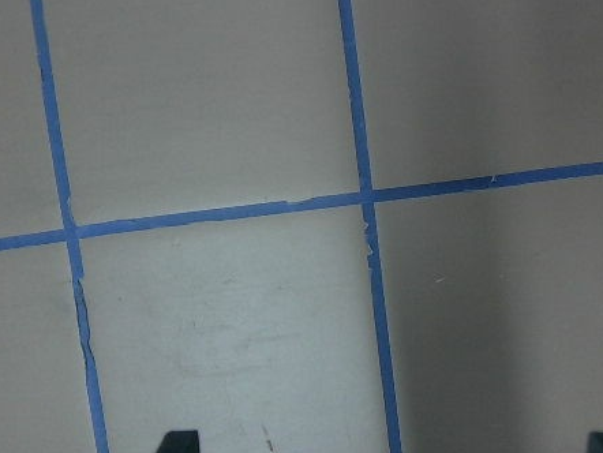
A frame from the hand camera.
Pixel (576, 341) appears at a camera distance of 19.8in.
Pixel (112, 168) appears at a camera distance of 20.3in.
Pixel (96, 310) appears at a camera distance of 20.7in.
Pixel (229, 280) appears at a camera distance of 20.4in.
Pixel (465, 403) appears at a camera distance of 20.2in.
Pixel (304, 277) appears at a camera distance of 20.2in.
